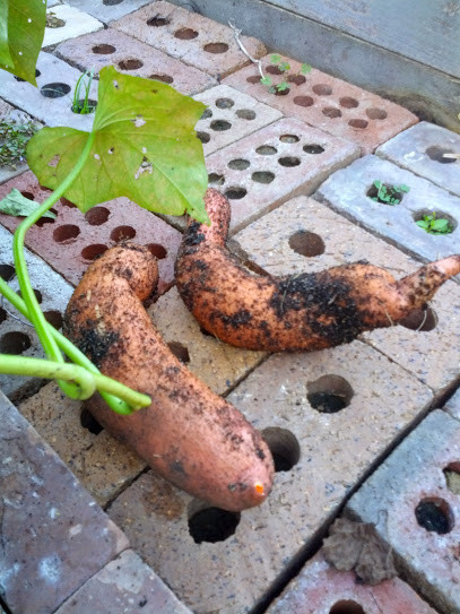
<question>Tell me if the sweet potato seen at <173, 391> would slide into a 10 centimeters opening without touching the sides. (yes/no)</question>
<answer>yes</answer>
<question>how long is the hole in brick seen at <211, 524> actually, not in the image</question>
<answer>roughly 3 centimeters</answer>
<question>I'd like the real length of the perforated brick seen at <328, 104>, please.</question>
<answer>roughly 18 centimeters</answer>
